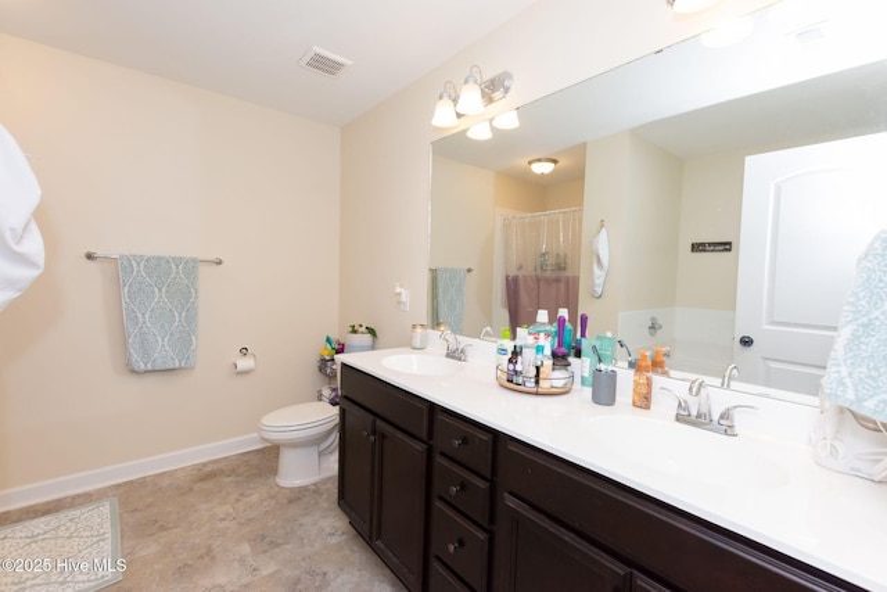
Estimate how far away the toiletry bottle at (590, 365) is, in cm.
143.9
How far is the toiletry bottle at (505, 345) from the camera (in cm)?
160.6
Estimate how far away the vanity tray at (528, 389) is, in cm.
137.3
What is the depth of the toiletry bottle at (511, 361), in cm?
145.9
